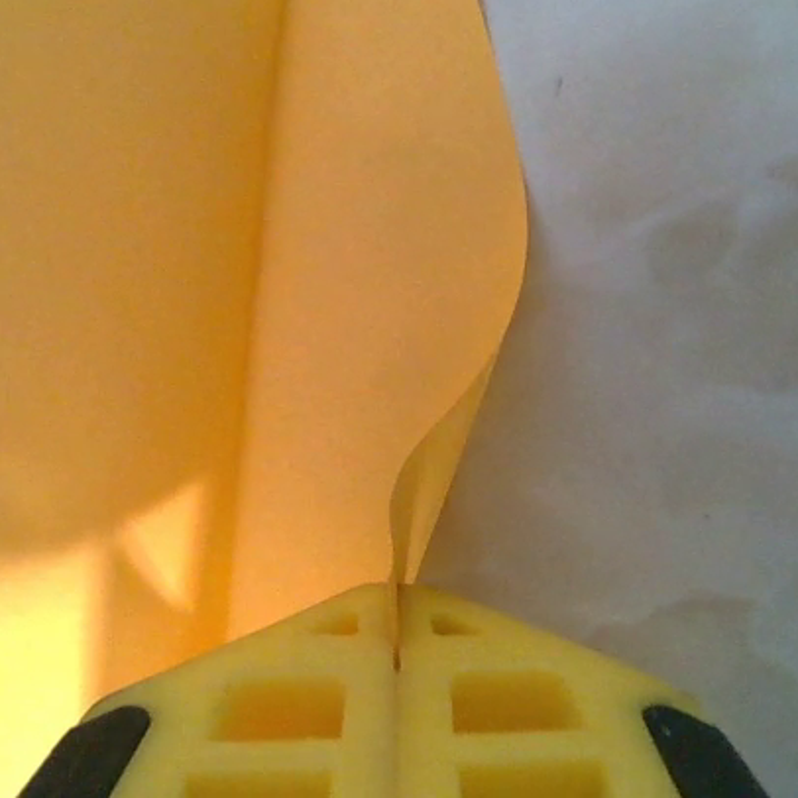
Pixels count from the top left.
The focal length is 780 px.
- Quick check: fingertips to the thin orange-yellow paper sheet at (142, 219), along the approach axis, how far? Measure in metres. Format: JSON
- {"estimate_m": 0.034}
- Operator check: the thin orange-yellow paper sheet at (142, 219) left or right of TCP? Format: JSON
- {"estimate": "left"}
